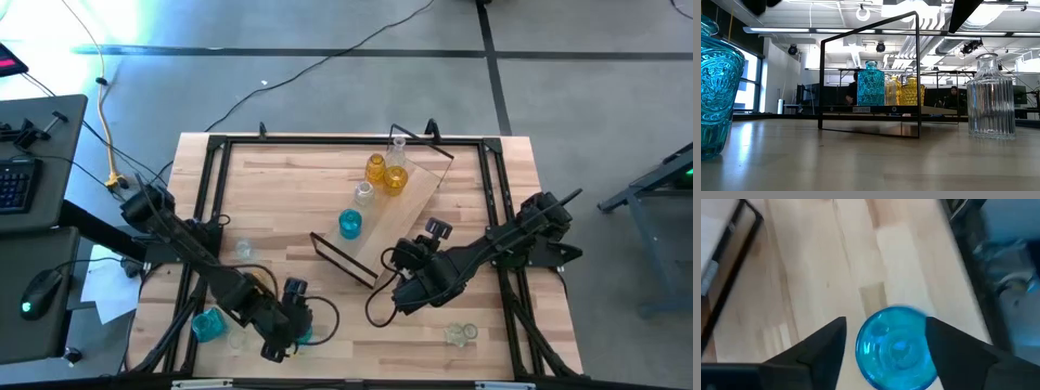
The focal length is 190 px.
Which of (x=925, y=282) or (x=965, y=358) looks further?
(x=925, y=282)

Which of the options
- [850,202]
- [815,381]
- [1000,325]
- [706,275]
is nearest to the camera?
[815,381]

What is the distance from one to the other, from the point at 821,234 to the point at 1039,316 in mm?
286

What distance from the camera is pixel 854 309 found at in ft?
0.767

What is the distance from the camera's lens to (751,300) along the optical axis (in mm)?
236

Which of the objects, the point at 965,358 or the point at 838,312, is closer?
the point at 965,358

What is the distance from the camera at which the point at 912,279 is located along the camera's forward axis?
0.785 ft

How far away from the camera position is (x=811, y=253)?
245 millimetres

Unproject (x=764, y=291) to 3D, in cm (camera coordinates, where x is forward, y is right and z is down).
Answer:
(23.8, -13.2, -0.3)

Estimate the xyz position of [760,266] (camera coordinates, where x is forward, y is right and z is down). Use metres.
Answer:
(0.242, -0.139, -0.036)

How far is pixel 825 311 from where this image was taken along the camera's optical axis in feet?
0.767

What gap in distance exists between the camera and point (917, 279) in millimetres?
239

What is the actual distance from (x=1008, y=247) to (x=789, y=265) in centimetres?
26.1

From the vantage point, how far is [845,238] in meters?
0.248

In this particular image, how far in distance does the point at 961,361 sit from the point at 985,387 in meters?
0.013

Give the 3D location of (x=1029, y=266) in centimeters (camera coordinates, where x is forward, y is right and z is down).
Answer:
(22.3, 18.6, -3.3)

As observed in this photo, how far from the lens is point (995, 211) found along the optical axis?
8.09 inches

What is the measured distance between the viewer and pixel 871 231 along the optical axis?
0.816ft

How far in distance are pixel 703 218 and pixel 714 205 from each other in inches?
0.73

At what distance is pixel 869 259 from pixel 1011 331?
0.191 m

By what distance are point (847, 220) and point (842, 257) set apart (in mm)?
52

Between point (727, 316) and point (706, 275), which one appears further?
point (727, 316)

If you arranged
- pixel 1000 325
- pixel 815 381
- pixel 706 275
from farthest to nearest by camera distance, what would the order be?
pixel 1000 325 → pixel 706 275 → pixel 815 381
